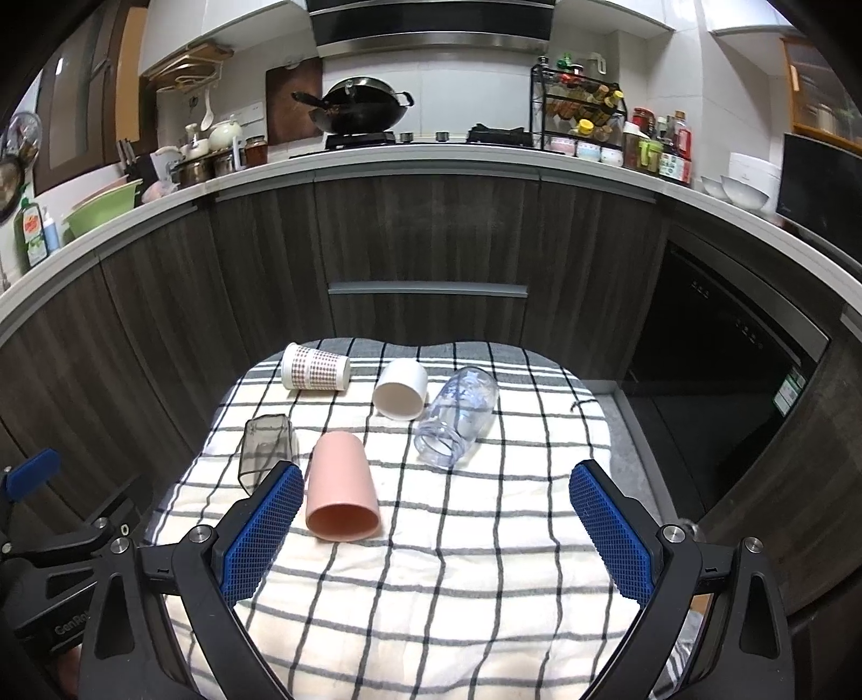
**Question:** gripper aperture needed for the white cup at (x=402, y=385)?
**Answer:** Approximately 6.3 cm

**Question:** Check whether the width of the patterned paper cup at (x=306, y=368) is under 2.4 cm.
**Answer:** No

**Question:** Between the pink cup at (x=342, y=465) and the patterned paper cup at (x=306, y=368), which is nearer the lens?
**Answer:** The pink cup

